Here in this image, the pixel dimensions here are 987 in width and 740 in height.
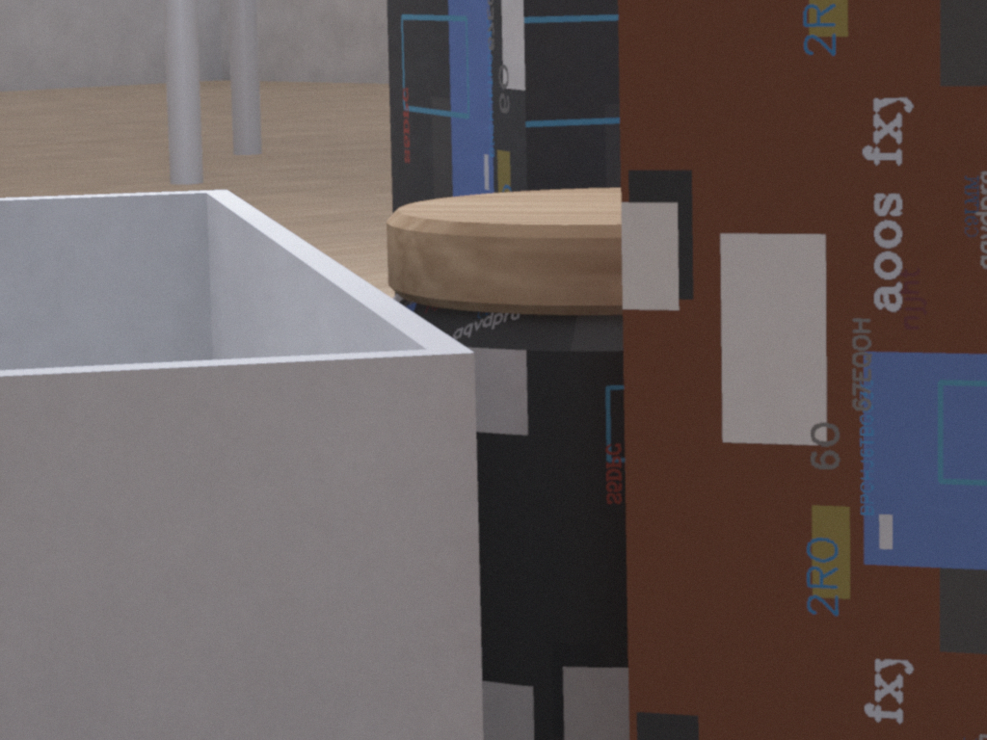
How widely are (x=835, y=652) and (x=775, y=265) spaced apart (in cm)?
4.9

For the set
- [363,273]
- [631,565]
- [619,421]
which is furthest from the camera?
[363,273]

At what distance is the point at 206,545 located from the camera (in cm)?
35.8

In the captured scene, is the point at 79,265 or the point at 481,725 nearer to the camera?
the point at 481,725

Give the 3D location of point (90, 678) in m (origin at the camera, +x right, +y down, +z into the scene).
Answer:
(-0.052, 0.040, 0.358)

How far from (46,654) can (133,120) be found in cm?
311.0

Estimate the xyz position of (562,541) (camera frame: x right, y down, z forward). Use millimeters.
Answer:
(11, 28, 452)

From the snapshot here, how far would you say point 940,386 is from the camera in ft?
1.103

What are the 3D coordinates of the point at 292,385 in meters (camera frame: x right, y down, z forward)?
(-0.026, 0.002, 0.358)

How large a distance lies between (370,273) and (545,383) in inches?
45.40

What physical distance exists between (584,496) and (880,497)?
11.5cm

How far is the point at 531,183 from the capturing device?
0.570 m

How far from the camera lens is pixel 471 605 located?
367mm

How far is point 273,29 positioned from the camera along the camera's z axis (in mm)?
4637

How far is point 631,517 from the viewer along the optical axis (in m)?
0.350

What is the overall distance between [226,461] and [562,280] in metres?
0.106

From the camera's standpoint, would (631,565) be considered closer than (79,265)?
Yes

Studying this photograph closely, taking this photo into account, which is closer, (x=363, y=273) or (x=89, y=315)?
(x=89, y=315)

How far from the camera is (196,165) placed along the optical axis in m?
2.331

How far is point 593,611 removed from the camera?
0.453 meters

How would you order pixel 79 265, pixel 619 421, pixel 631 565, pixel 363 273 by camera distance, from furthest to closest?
pixel 363 273
pixel 79 265
pixel 619 421
pixel 631 565

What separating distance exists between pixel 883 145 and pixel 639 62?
1.26 inches

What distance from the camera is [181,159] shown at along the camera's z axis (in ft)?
7.634
